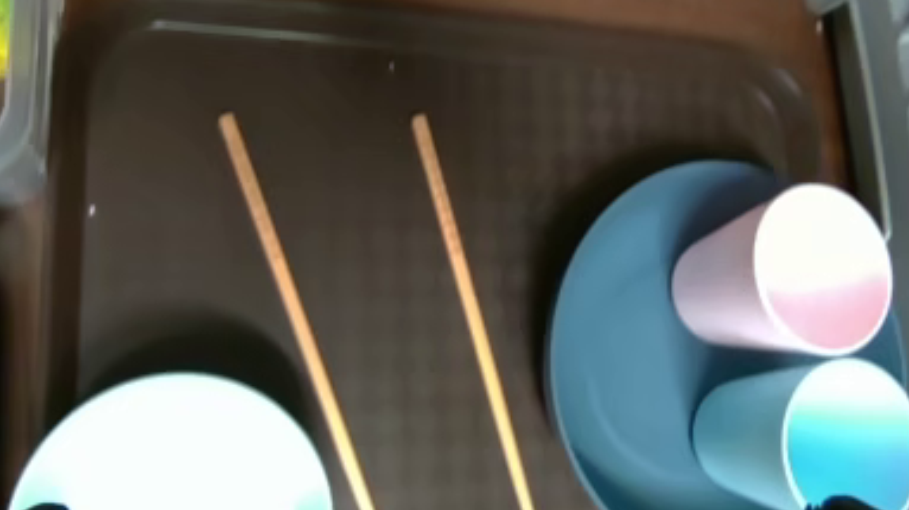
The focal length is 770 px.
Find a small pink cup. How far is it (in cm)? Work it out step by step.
Location: (782, 278)
Edges: (782, 193), (782, 349)
Size in pixels = 349 - 193 = 156 px
Real size ≈ 6.9 cm
Distance = focal length × real size / size in pixels = 770 × 6.9 / 156 = 34.1 cm
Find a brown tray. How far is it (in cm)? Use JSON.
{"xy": [566, 110], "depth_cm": 41.6}
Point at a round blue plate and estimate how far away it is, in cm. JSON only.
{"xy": [634, 371], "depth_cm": 40.1}
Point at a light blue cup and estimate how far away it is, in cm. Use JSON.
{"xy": [808, 432], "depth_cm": 37.2}
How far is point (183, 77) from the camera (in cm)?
36.1
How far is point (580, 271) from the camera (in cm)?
37.7
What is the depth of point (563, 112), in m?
0.415
